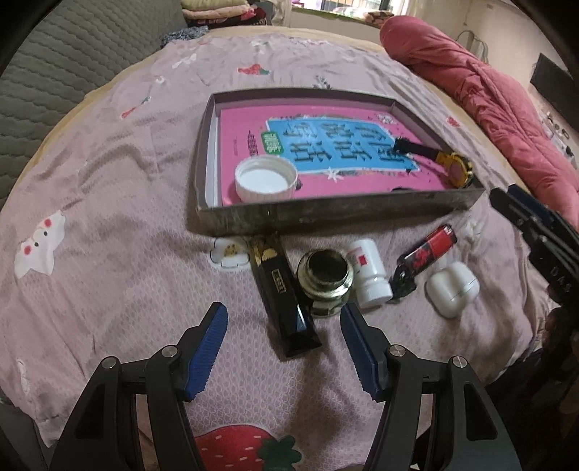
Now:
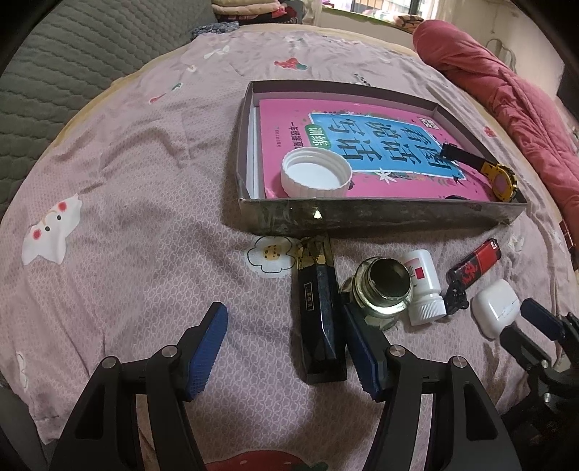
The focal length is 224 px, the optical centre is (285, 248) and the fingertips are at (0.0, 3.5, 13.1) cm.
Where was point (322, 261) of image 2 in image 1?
[272, 255]
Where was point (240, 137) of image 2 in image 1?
[199, 152]
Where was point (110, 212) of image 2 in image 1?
[91, 225]
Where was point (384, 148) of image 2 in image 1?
[335, 148]
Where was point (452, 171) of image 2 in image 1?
[404, 164]
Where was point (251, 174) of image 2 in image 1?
[210, 184]
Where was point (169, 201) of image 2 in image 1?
[141, 213]
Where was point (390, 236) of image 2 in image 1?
[337, 229]
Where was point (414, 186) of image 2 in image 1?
[363, 181]
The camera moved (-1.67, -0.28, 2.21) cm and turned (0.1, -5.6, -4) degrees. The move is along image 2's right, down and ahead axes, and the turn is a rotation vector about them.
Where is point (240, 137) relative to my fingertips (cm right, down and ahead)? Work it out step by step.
In image 1: (199, 152)
Lens distortion: too large to triangulate
Depth by eye: about 15.4 cm
Right of the camera: about -3.5 cm
Down from the camera: about -8.4 cm
From the fingertips = (right, down, depth) - fingertips = (-3.5, -8.4, 15.4) - (0.0, 3.5, 13.1) = (-3.5, -11.9, 2.3) cm
Between the fingers? no
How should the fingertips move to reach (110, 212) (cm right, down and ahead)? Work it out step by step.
In image 1: (91, 225)
Lens distortion: too large to triangulate
Depth by eye: about 13.8 cm
Right of the camera: about -14.2 cm
Down from the camera: about -2.9 cm
From the fingertips = (right, down, depth) - fingertips = (-14.2, -2.9, 13.8) - (0.0, 3.5, 13.1) = (-14.2, -6.4, 0.7) cm
Between the fingers? no
